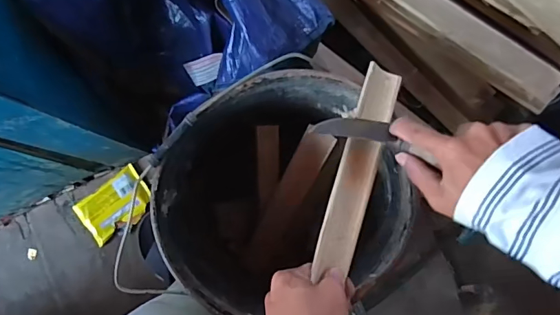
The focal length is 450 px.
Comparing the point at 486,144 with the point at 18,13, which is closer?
the point at 486,144

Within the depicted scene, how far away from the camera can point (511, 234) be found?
1.221ft

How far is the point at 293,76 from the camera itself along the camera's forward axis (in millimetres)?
520

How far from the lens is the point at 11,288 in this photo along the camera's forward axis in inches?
33.12

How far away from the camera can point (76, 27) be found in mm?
606

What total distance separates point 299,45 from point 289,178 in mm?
209

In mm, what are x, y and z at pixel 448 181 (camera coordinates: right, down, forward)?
(146, 21, 395)

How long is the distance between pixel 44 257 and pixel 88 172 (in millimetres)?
207

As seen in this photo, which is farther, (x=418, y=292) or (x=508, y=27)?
(x=418, y=292)

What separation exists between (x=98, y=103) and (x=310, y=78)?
395 mm

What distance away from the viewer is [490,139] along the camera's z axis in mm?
382

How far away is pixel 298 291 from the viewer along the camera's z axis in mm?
366

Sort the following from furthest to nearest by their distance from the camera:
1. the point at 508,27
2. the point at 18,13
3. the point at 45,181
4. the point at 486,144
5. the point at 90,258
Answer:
the point at 90,258 > the point at 45,181 > the point at 508,27 > the point at 18,13 > the point at 486,144

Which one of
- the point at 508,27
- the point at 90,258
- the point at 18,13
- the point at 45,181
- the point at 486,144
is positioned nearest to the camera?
the point at 486,144

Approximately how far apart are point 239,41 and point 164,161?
205mm

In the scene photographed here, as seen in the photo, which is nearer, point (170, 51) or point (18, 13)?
point (18, 13)

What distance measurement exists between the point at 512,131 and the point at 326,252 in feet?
0.632

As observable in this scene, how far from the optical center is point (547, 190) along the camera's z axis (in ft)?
1.180

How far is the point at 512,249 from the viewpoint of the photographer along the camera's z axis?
1.233 ft

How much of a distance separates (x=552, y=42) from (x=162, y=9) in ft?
1.813

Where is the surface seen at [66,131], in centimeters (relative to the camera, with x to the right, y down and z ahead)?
(-29.6, -3.7, 60.5)

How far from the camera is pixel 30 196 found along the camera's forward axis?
31.48 inches

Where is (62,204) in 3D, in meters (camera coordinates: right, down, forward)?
(-0.436, 0.094, 0.873)
